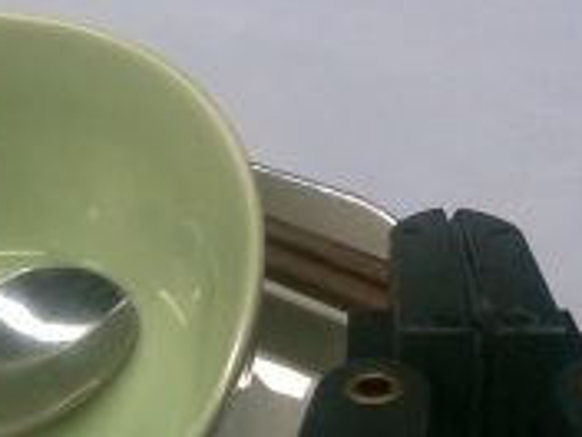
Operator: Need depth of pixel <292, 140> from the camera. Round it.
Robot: approx. 0.21 m
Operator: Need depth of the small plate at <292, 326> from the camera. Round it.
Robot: approx. 0.17 m
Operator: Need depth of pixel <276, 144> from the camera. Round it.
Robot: approx. 0.21 m
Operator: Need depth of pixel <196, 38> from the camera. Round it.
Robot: approx. 0.25 m
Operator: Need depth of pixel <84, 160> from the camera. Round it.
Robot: approx. 0.16 m
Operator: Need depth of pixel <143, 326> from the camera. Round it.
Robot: approx. 0.16 m
